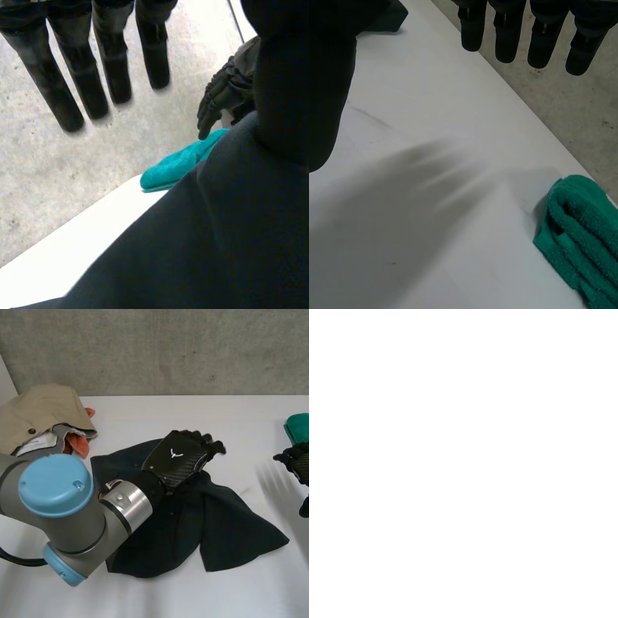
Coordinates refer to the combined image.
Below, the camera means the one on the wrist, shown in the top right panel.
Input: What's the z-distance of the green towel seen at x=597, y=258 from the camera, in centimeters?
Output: 26.0 cm.
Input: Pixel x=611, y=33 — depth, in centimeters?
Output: 55.0 cm.
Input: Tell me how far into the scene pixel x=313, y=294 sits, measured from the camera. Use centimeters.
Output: 13.4 cm.
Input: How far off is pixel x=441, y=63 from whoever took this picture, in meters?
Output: 0.455 m.
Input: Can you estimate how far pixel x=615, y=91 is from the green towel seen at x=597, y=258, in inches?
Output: 17.7 in.
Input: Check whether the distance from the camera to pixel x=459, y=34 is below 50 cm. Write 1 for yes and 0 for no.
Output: 0
